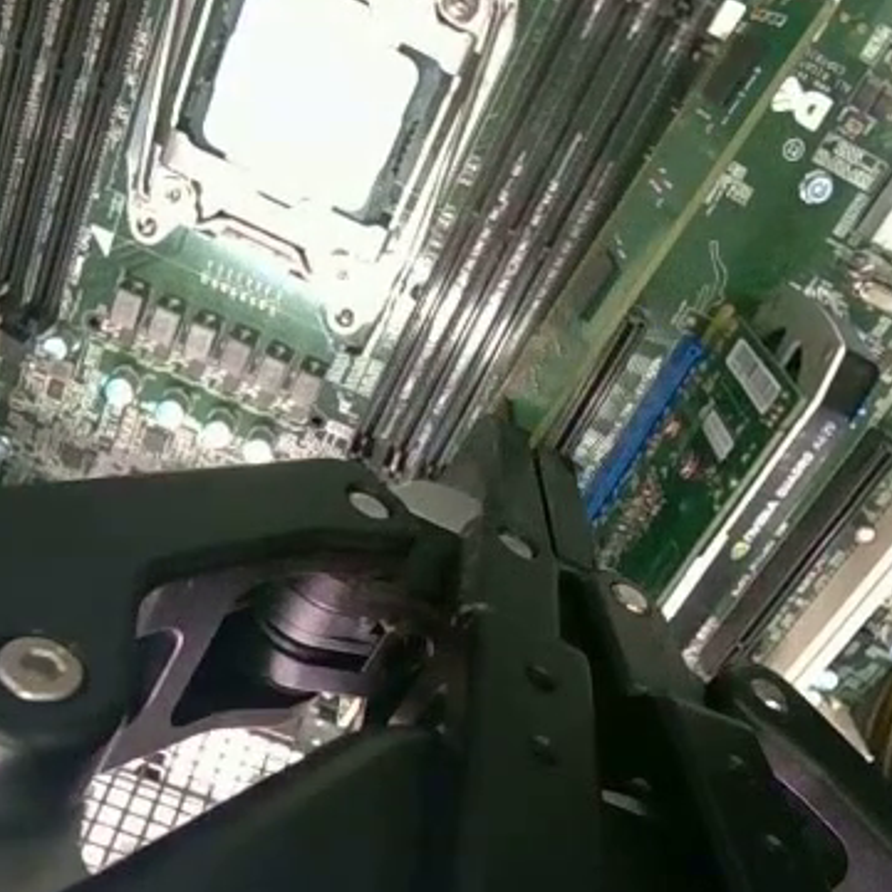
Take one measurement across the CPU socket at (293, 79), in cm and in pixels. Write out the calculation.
Actual size: about 7.0 cm
Endpoints: (190, 32), (462, 156)
Apparent size = sqrt((462 - 190)^2 + (156 - 32)^2) = 299 px
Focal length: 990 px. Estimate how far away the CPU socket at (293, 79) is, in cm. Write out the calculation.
Depth = focal length * actual size / apparent size = 990 * 7.0 / 299 = 23.2 cm
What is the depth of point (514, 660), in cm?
9.8
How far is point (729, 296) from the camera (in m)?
0.258
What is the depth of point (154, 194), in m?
0.249
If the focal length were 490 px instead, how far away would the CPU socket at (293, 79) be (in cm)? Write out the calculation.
Depth = focal length * actual size / apparent size = 490 * 7.0 / 299 = 11.5 cm
